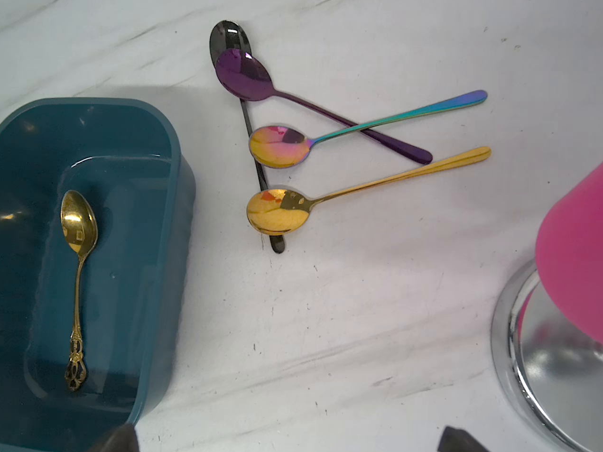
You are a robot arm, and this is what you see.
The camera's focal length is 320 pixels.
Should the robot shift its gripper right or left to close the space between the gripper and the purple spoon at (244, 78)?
Left.
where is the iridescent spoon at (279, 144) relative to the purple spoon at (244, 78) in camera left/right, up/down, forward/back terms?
3.2cm right, 6.2cm down, 1.5cm back.
